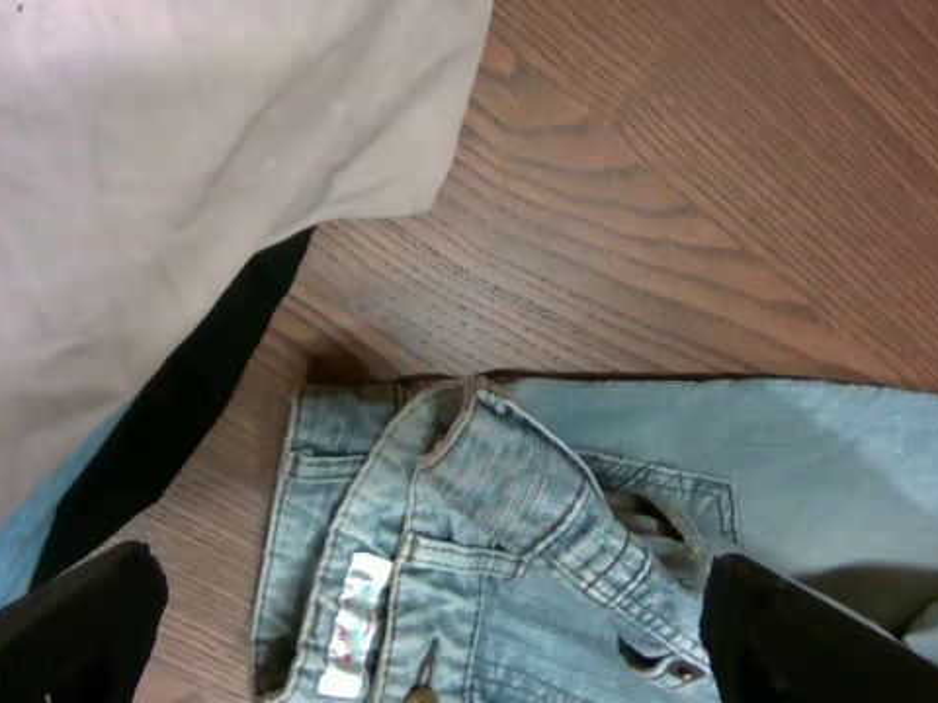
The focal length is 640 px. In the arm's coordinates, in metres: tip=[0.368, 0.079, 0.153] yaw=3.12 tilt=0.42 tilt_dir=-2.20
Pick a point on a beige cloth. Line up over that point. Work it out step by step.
Beige cloth: at (69, 147)
Where the gripper would land: (333, 396)
Gap right in the picture: about -0.080 m
Gap up in the picture: about 0.081 m
Picture right, in the arm's axes = (cos(yaw), sin(yaw)) = (cos(3.12), sin(3.12)) = (-1.000, 0.022)
Picture up, in the arm's axes = (-sin(yaw), cos(yaw)) = (-0.022, -1.000)
Move = gap right * picture right + gap up * picture up = -0.080 * (-1.000, 0.022) + 0.081 * (-0.022, -1.000) = (0.078, -0.083) m
Target = tip + move = (0.368, 0.079) + (0.078, -0.083) = (0.446, -0.004) m
Distance to move = sqrt(0.078^2 + (-0.083)^2) = 0.114 m
Lined up to begin with (within 0.02 m)? 0.114 >= 0.02, so no
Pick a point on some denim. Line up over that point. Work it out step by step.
Denim: at (552, 496)
Where the gripper would land: (333, 396)
Gap right in the picture: about 0.073 m
Gap up in the picture: about -0.031 m
Picture right, in the arm's axes = (cos(yaw), sin(yaw)) = (cos(3.12), sin(3.12)) = (-1.000, 0.022)
Picture up, in the arm's axes = (-sin(yaw), cos(yaw)) = (-0.022, -1.000)
Move = gap right * picture right + gap up * picture up = 0.073 * (-1.000, 0.022) + (-0.031) * (-0.022, -1.000) = (-0.072, 0.033) m
Target = tip + move = (0.368, 0.079) + (-0.072, 0.033) = (0.296, 0.112) m
Distance to move = sqrt((-0.072)^2 + 0.033^2) = 0.079 m
Lined up to begin with (within 0.02 m)? 0.079 >= 0.02, so no
